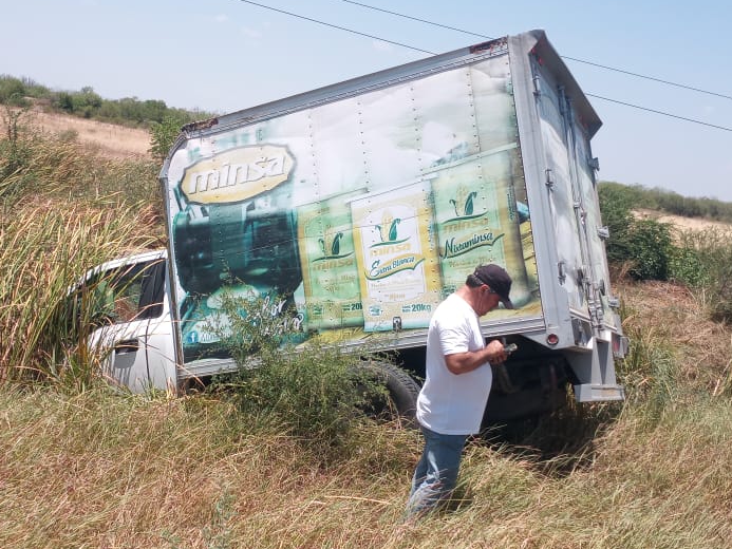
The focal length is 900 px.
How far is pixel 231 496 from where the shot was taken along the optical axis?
3.86 meters

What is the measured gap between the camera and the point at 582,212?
25.7 ft

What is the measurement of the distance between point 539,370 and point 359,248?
1652mm

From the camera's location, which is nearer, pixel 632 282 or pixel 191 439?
pixel 191 439

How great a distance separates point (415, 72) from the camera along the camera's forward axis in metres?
6.93

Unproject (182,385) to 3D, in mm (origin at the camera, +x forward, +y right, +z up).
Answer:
(7467, -1541, -934)

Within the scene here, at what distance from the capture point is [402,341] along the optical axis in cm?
679

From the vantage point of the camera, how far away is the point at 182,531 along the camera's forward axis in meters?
4.34

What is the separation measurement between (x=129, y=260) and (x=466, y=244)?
3371 mm

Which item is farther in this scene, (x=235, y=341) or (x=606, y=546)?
(x=235, y=341)

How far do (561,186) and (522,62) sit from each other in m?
1.02

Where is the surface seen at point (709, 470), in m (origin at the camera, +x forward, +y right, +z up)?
(6.80, 2.52, -1.45)

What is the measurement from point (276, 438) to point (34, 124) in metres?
17.9

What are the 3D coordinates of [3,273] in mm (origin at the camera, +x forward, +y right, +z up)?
(7782, -3192, 7)

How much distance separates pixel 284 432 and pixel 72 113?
36.2m

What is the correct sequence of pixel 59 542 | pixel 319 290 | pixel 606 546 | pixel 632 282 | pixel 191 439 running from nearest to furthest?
pixel 59 542, pixel 606 546, pixel 191 439, pixel 319 290, pixel 632 282

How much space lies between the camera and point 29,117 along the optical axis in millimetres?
15793

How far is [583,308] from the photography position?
279 inches

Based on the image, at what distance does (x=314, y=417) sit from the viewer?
6.28 meters

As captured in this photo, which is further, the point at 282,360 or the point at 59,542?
the point at 282,360

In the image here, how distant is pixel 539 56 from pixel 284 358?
2956mm

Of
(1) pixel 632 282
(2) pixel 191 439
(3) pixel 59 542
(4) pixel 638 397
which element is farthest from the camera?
(1) pixel 632 282

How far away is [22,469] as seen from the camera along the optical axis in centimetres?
478
